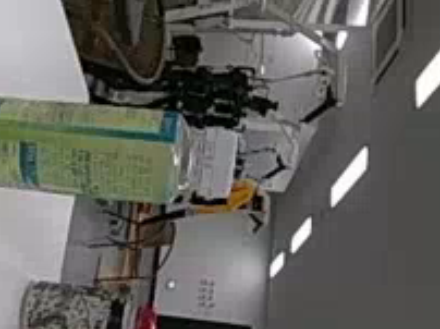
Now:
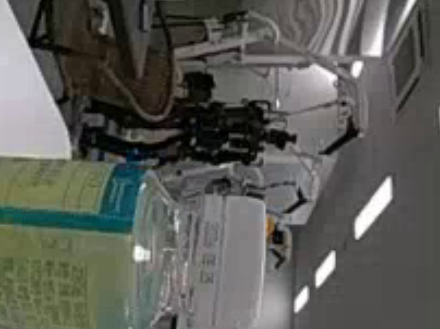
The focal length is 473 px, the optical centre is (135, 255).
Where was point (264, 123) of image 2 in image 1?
[248, 89]
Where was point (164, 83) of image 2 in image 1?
[157, 46]
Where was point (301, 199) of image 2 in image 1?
[281, 165]
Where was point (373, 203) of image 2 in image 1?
[348, 173]
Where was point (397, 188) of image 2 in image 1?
[372, 158]
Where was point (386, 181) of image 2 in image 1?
[362, 152]
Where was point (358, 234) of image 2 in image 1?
[333, 202]
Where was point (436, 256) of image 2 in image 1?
[404, 223]
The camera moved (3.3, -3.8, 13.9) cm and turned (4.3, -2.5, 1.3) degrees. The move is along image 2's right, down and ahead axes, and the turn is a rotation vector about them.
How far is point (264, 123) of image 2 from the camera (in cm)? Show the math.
Same point in image 1: (248, 89)
Lens distortion: small
Without the rotation = (248, 89) rotated by (-4.3, 2.5, -1.3) degrees = (264, 124)
Shift in y = 124 - 123 = 1 px, too small to triangulate
Depth: about 280.6 cm
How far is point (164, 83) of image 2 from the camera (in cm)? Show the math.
Same point in image 1: (157, 46)
Lens distortion: small
Without the rotation = (157, 46) rotated by (-4.3, 2.5, -1.3) degrees = (173, 86)
Shift in x = 173 - 164 = 9 px, too small to triangulate
Depth: about 175.7 cm
